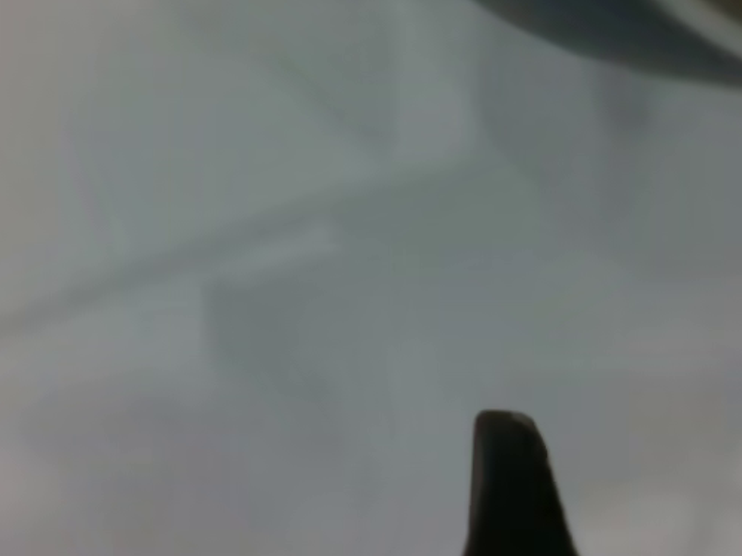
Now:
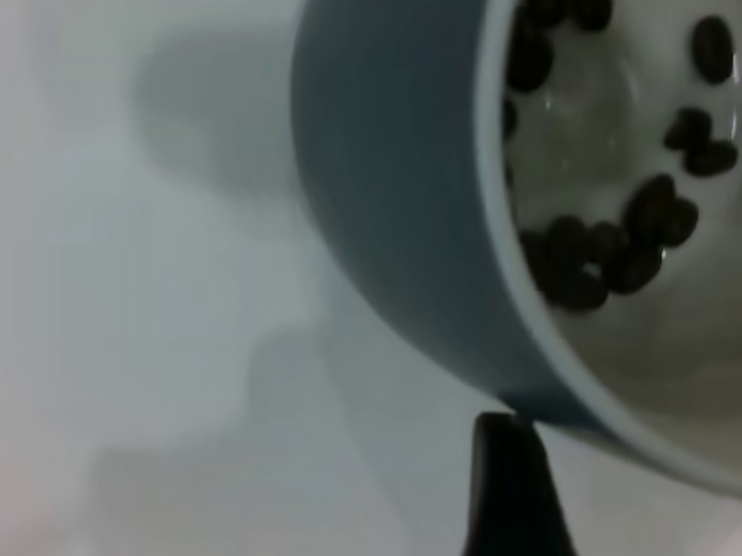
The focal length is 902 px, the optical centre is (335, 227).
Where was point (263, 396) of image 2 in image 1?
out of view
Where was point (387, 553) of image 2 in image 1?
out of view
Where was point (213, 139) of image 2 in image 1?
out of view
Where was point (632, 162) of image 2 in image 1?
out of view
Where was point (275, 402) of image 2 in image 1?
out of view
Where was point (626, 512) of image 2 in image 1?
out of view
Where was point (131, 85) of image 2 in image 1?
out of view
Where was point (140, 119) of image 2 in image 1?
out of view
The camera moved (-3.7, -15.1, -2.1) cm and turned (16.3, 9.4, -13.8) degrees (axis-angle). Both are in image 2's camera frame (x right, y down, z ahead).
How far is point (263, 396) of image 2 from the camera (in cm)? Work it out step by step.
In image 1: out of view, so can't triangulate
Estimated depth ≈ 18.4 cm
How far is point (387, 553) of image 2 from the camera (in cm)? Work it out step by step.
In image 1: out of view, so can't triangulate
Estimated depth ≈ 19.3 cm
